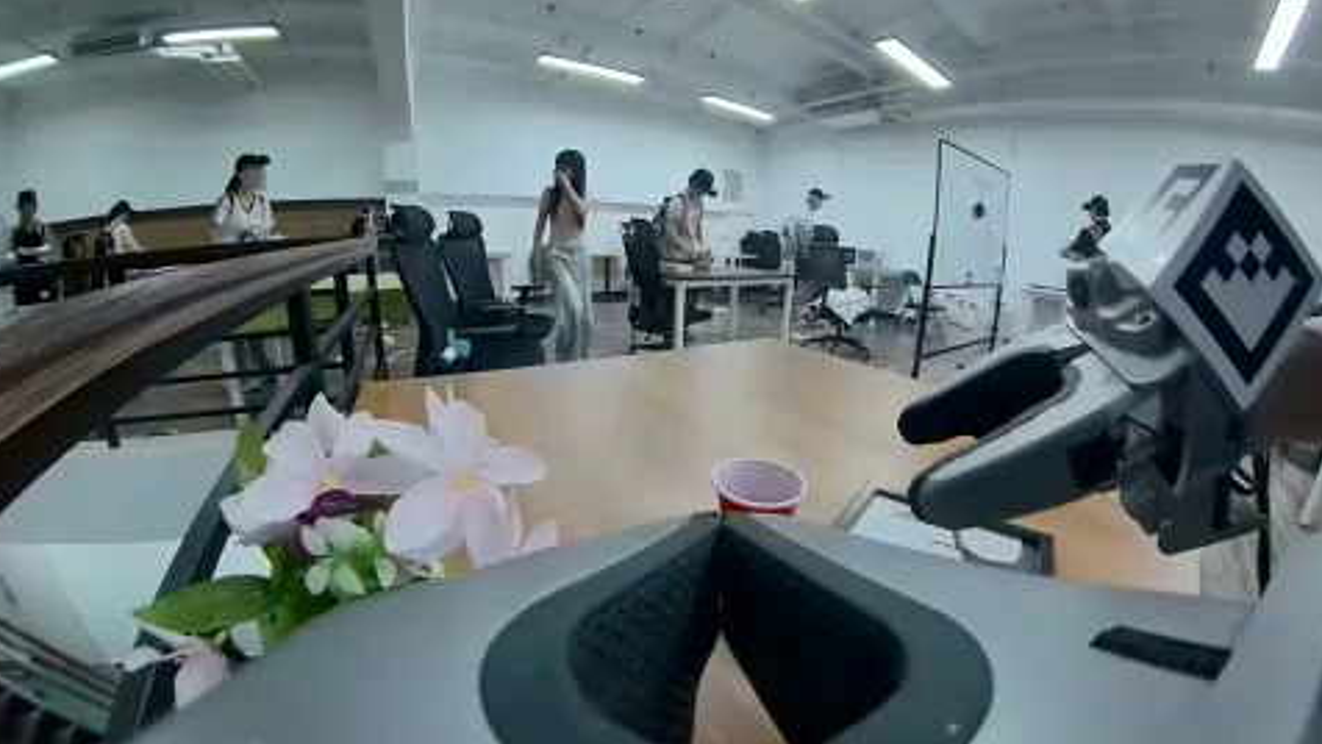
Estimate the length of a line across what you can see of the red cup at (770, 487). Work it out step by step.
Actual size ~ 7.7 cm
Endpoints: (712, 487), (804, 487)
Apparent size = 804 - 712 = 92 px
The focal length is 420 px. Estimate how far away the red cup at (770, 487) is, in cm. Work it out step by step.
Depth = focal length * actual size / apparent size = 420 * 7.7 / 92 = 35.2 cm
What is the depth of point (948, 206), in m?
2.382
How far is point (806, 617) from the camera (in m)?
0.072
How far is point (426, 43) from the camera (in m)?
3.780
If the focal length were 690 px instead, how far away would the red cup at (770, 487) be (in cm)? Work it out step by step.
Depth = focal length * actual size / apparent size = 690 * 7.7 / 92 = 57.8 cm
